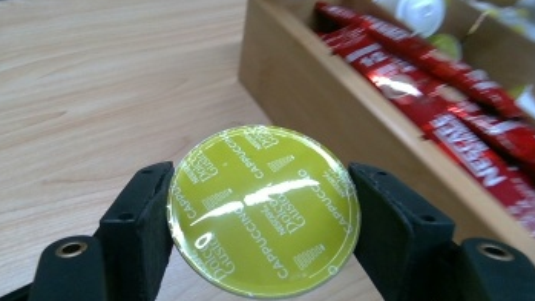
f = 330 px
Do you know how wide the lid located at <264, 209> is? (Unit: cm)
4.6
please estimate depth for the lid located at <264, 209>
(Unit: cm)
7.8
